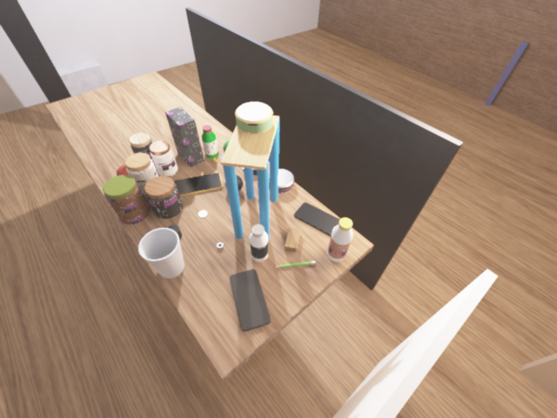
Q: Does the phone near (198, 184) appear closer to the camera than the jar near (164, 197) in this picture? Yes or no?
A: No
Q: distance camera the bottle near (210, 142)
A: 984 millimeters
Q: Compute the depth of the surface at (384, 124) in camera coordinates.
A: 864 millimeters
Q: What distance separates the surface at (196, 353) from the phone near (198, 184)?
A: 722 millimeters
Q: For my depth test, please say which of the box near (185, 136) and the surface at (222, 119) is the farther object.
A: The surface at (222, 119)
